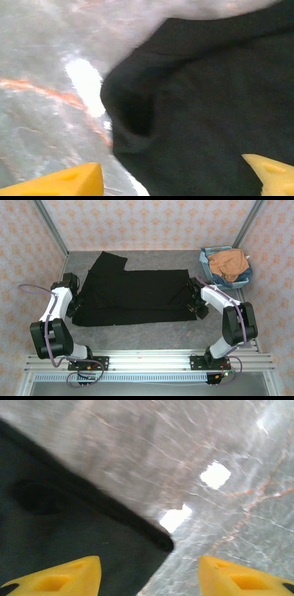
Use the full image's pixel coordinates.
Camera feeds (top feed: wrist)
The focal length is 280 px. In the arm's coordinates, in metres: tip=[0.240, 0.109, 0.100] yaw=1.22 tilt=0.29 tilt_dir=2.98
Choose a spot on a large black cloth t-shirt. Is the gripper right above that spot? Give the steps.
Large black cloth t-shirt: at (283, 80)
Where the gripper would land: (178, 96)
Error right in the picture ≈ 0.065 m
Error up in the picture ≈ 0.011 m
Picture right, in the arm's axes = (cos(yaw), sin(yaw)) = (cos(1.22), sin(1.22)) = (0.344, 0.939)
Picture up, in the arm's axes = (-sin(yaw), cos(yaw)) = (-0.939, 0.344)
Move = error right × picture right + error up × picture up = 0.065 × (0.344, 0.939) + 0.011 × (-0.939, 0.344) = (0.012, 0.065) m
Goal = tip + move = (0.240, 0.109) + (0.012, 0.065) = (0.252, 0.174) m
Length of the move = √(0.012² + 0.065²) = 0.066 m
Lined up (within 0.02 m)? 0.066 ≥ 0.02, so no
